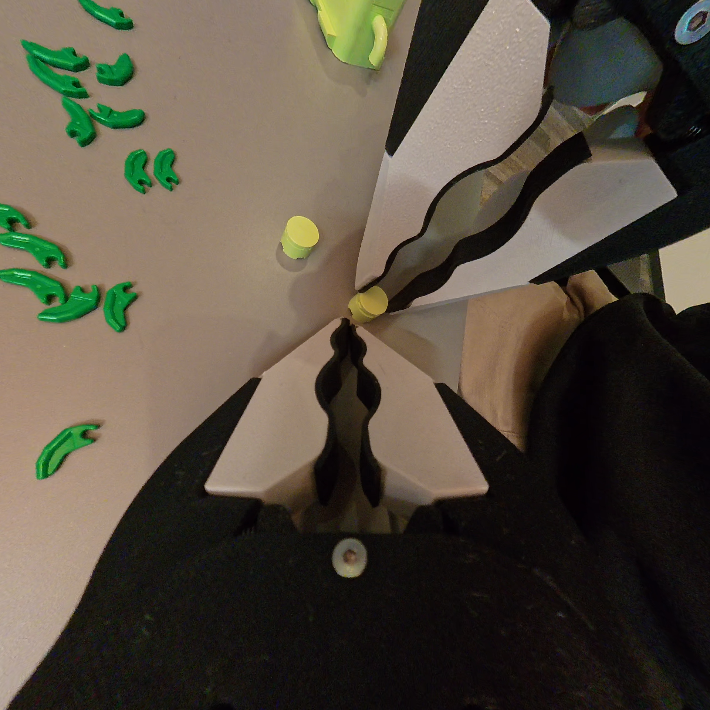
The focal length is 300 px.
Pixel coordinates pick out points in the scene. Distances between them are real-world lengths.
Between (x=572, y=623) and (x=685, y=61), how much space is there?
0.10 m

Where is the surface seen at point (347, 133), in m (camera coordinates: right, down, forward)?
(-0.005, -0.137, 0.184)

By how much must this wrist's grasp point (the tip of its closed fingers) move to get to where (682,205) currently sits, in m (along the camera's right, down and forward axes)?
(0.085, -0.024, -0.075)

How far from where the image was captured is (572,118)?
76.16 inches

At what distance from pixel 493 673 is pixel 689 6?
113 millimetres

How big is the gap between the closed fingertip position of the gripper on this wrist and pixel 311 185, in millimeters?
84

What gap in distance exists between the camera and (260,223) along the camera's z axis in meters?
0.15

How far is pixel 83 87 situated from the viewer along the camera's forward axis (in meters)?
0.12

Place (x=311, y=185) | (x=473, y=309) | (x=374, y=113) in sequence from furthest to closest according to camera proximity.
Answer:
(x=473, y=309) → (x=374, y=113) → (x=311, y=185)

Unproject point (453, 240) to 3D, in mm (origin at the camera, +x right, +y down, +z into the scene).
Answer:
(70, -81, 210)

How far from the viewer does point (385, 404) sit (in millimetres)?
87

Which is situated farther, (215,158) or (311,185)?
(311,185)

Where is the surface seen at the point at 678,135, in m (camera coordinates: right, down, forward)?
(0.075, -0.051, 0.069)

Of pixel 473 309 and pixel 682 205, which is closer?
pixel 682 205

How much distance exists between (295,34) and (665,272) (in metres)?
2.95

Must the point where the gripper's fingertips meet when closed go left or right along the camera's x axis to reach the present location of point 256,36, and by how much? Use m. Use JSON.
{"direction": "left", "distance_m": 0.056}

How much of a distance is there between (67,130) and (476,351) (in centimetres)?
28.9

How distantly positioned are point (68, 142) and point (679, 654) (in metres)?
0.37

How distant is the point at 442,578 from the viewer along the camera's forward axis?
48mm

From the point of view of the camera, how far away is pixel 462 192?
0.740 ft

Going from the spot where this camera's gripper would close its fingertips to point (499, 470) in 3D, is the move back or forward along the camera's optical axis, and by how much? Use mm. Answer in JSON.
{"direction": "back", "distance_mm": 84}

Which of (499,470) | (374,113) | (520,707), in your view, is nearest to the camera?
(520,707)

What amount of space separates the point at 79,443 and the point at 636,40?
7.33 inches

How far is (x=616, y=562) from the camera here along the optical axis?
0.17 m

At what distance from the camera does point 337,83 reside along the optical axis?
0.19 meters

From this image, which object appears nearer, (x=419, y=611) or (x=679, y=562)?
(x=419, y=611)

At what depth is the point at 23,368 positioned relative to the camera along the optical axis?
0.10m
